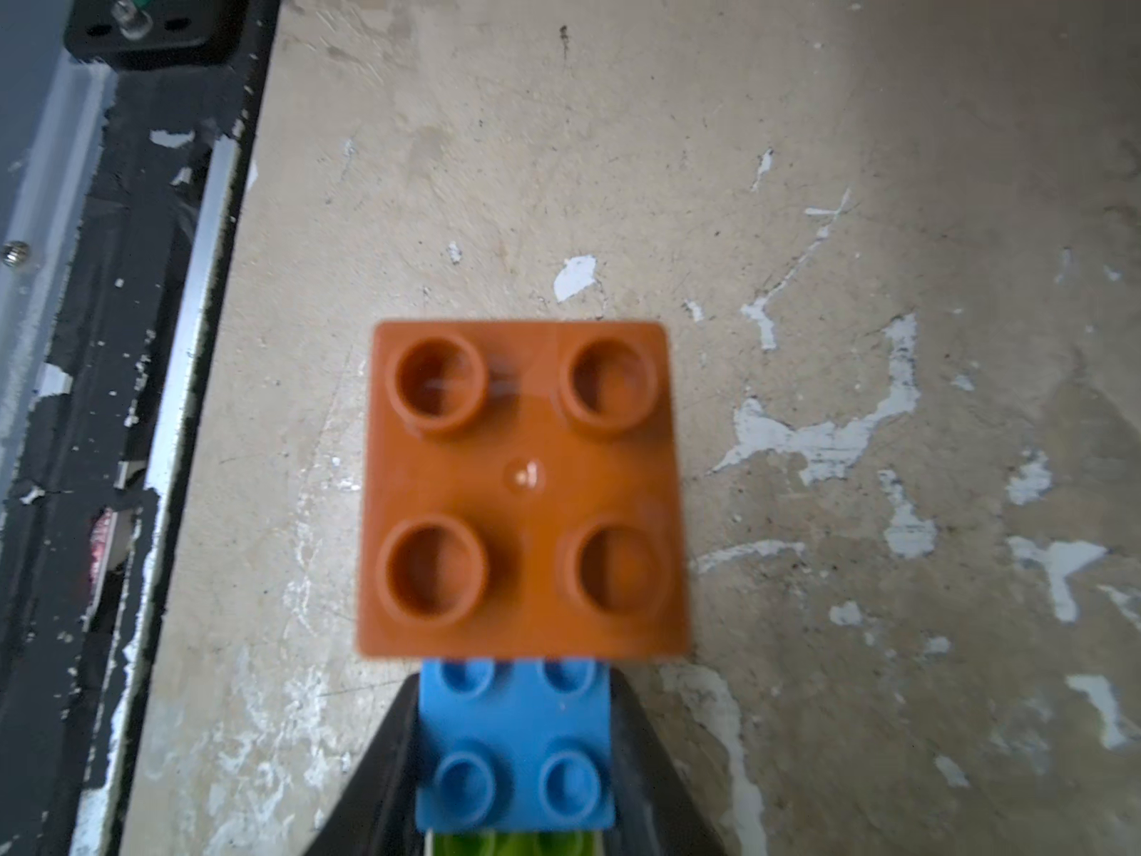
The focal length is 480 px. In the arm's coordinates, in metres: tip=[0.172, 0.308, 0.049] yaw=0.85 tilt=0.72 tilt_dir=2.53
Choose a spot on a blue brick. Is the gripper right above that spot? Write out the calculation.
Blue brick: pixel (513, 755)
Where the gripper would land: (509, 700)
Offset right in the image ≈ 0.002 m
Offset up in the image ≈ -0.002 m
Image right, in the arm's axes = (cos(yaw), sin(yaw)) = (cos(0.85), sin(0.85)) = (0.660, 0.751)
Image up, in the arm's axes = (-sin(yaw), cos(yaw)) = (-0.751, 0.660)
Move = offset right * image right + offset up * image up = 0.002 * (0.660, 0.751) + (-0.002) * (-0.751, 0.660) = (0.003, 0.000) m
Goal = tip + move = (0.172, 0.308) + (0.003, 0.000) = (0.175, 0.308) m
Distance to move = sqrt(0.003^2 + 0.000^2) = 0.003 m
Lined up (within 0.02 m)? 0.003 < 0.02, so yes
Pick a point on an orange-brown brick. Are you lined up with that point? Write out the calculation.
Orange-brown brick: pixel (527, 489)
Where the gripper would land: (509, 700)
Offset right in the image ≈ 0.006 m
Offset up in the image ≈ 0.034 m
Image right, in the arm's axes = (cos(yaw), sin(yaw)) = (cos(0.85), sin(0.85)) = (0.660, 0.751)
Image up, in the arm's axes = (-sin(yaw), cos(yaw)) = (-0.751, 0.660)
Move = offset right * image right + offset up * image up = 0.006 * (0.660, 0.751) + 0.034 * (-0.751, 0.660) = (-0.022, 0.027) m
Goal = tip + move = (0.172, 0.308) + (-0.022, 0.027) = (0.150, 0.335) m
Distance to move = sqrt((-0.022)^2 + 0.027^2) = 0.035 m
Lined up (within 0.02 m)? 0.035 >= 0.02, so no
